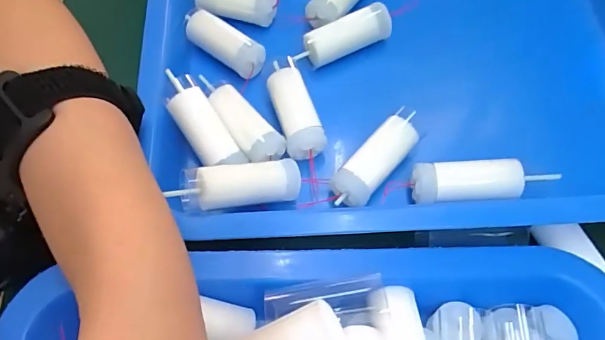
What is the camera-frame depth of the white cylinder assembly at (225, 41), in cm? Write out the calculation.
Edges: (187, 16), (261, 69)
Actual span across the view: about 5.4 cm
Span in pixels = sqrt((261 - 187)^2 + (69 - 16)^2) = 91 px
Focal length: about 450 px
Depth = focal length * actual span / span in pixels = 450 * 5.4 / 91 = 26.7 cm
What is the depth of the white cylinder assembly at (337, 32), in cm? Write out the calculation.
Edges: (293, 58), (390, 17)
Actual span across the view: about 6.1 cm
Span in pixels = sqrt((390 - 293)^2 + (58 - 17)^2) = 105 px
Depth = focal length * actual span / span in pixels = 450 * 6.1 / 105 = 26.1 cm
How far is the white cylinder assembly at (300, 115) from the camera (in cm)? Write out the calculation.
Edges: (276, 62), (308, 159)
Actual span across the view: about 5.5 cm
Span in pixels = sqrt((308 - 276)^2 + (159 - 62)^2) = 102 px
Depth = focal length * actual span / span in pixels = 450 * 5.5 / 102 = 24.3 cm
